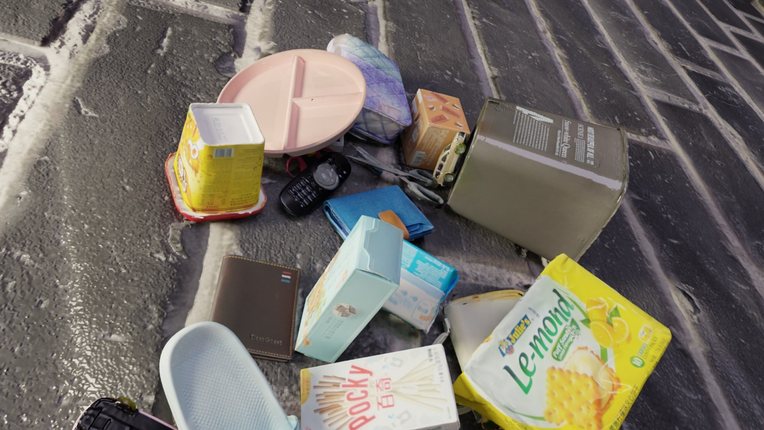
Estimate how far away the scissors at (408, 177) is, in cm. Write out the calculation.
Edges: (352, 145), (443, 200)
Real size parallel to the image plane ≈ 16.5 cm
Size in the image = √((443 − 352)² + (200 − 145)²) = 106 px
Focal length ≈ 550 px
Distance = focal length × real size / size in the image = 550 × 16.5 / 106 = 85.6 cm
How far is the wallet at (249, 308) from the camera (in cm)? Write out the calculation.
Edges: (272, 263), (253, 356)
Real size parallel to the image plane ≈ 10.9 cm
Size in the image = √((272 − 253)² + (356 − 263)²) = 95 px
Distance = focal length × real size / size in the image = 550 × 10.9 / 95 = 63.1 cm
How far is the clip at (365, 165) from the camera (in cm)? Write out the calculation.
Edges: (353, 145), (380, 175)
Real size parallel to the image plane ≈ 6.4 cm
Size in the image = √((380 − 353)² + (175 − 145)²) = 40 px
Distance = focal length × real size / size in the image = 550 × 6.4 / 40 = 88.0 cm
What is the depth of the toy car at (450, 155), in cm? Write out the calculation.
Edges: (461, 131), (439, 185)
Real size parallel to the image plane ≈ 9.2 cm
Size in the image = √((461 − 439)² + (185 − 131)²) = 58 px
Distance = focal length × real size / size in the image = 550 × 9.2 / 58 = 87.2 cm
